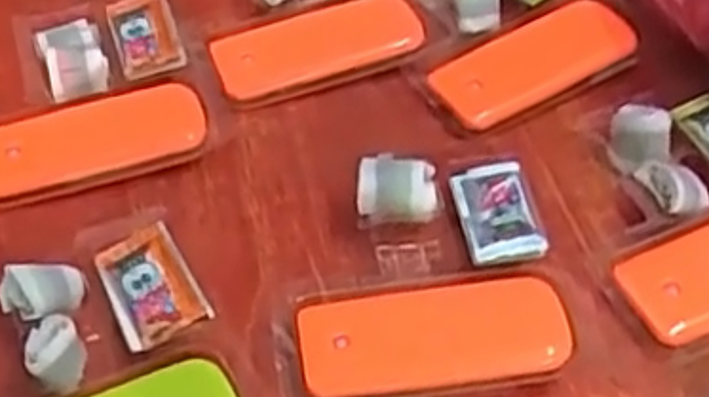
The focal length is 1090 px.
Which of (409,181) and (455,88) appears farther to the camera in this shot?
(455,88)

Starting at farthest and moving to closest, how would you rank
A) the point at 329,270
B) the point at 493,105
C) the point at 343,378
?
the point at 493,105 > the point at 329,270 > the point at 343,378

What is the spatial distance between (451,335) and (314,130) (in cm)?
14.3

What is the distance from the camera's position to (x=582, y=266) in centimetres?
46.7

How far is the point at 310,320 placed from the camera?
0.436 meters

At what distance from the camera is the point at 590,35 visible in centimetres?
55.5

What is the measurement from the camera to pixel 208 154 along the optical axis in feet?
1.632

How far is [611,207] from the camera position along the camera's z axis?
1.658 ft

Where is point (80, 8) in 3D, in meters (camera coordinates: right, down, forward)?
(-0.138, -0.096, 0.547)

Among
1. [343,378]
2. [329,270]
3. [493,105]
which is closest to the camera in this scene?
[343,378]

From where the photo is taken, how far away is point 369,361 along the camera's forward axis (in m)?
0.429

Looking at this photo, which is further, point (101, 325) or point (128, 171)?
point (128, 171)

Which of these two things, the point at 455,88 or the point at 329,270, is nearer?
the point at 329,270

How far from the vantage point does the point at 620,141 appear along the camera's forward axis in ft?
1.672

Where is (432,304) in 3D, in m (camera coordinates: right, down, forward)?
(0.031, 0.043, 0.441)

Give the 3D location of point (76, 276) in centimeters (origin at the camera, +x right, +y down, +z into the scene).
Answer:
(-11.4, 3.2, 44.0)

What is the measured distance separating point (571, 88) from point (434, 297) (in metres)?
0.153

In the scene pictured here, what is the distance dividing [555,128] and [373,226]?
0.113 m

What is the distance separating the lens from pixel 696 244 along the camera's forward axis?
475 mm

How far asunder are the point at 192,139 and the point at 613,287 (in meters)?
0.193

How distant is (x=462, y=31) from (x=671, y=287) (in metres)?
0.180

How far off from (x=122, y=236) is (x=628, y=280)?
211 mm

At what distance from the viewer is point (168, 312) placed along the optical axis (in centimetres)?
42.9
